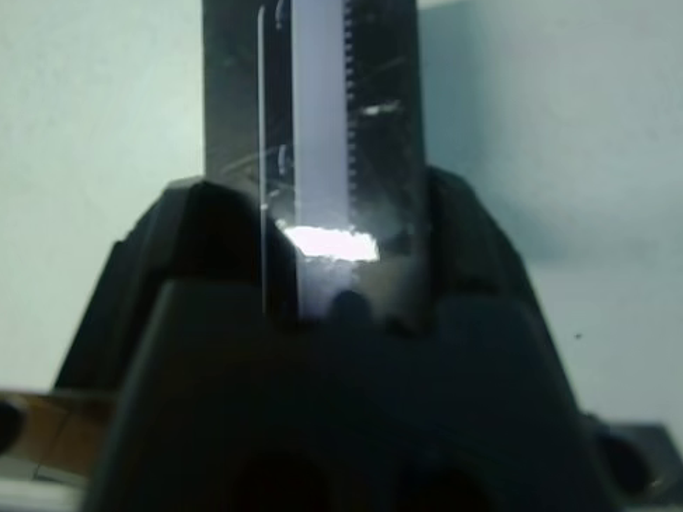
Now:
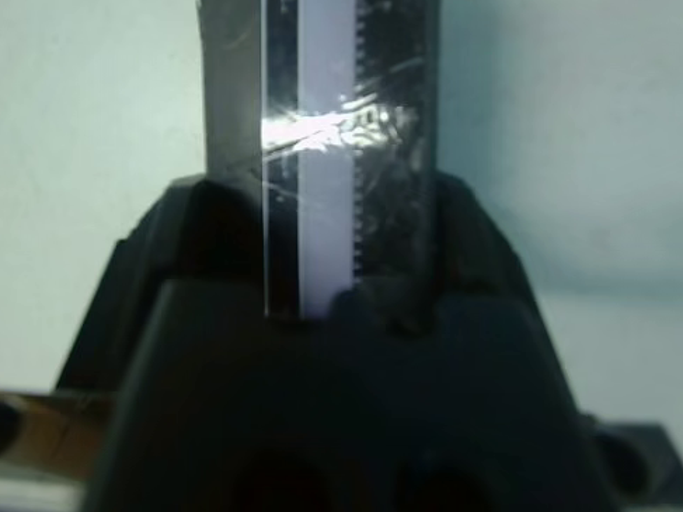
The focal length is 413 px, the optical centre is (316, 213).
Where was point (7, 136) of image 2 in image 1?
[69, 161]
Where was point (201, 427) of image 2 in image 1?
on the gripper
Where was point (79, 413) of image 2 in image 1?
on the gripper
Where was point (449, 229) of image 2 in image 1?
on the gripper
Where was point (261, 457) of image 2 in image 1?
on the gripper
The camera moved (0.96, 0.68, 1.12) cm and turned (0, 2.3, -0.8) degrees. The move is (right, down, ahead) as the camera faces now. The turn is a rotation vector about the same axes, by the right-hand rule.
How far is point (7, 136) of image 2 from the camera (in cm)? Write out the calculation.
Same point in image 1: (69, 161)
Lens distortion: small
Corrected for the turn = (69, 161) rotated by (0, -2.3, 0.8) degrees = (47, 156)
Parallax in x = 47 − 7 = 40 px
Pixels from centre = 47 − 316 = -269 px
Depth = (focal length × move right − pixels from centre × move ahead) ÷ parallax = (413 × 0.96 − (-269) × 1.12) ÷ 40 = (396.48 − (-301.28)) ÷ 40 = 697.76 ÷ 40 = 17.4 cm
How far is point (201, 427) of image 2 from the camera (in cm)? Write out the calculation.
Same point in image 1: it moves with the camera, so can't triangulate
Estimated depth ≈ 4.3 cm
